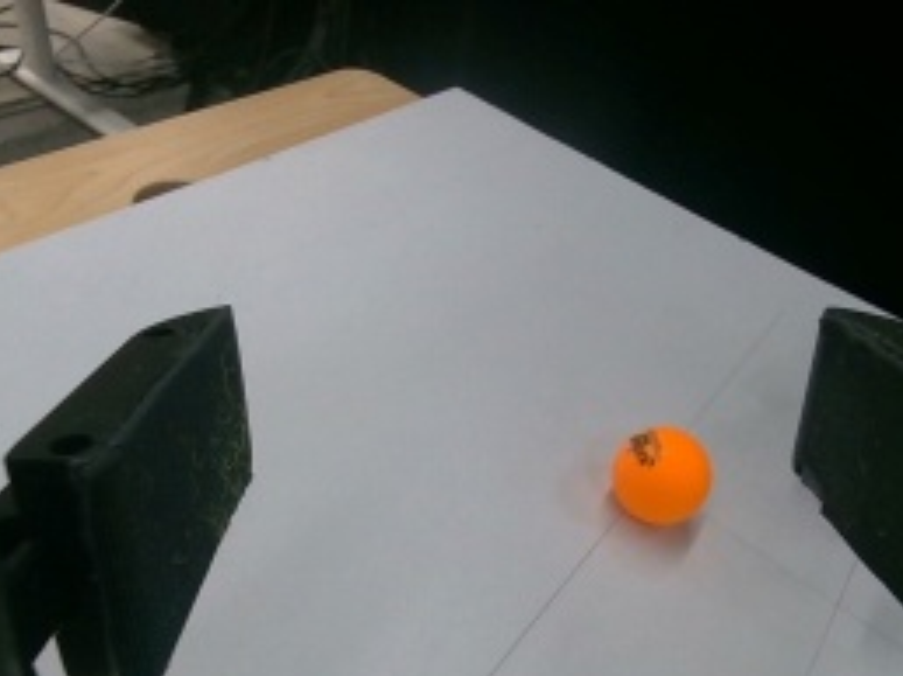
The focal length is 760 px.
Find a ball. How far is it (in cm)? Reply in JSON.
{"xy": [663, 474], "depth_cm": 29.8}
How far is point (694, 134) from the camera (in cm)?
118.0
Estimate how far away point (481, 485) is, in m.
0.32
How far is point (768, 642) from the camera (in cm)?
29.4
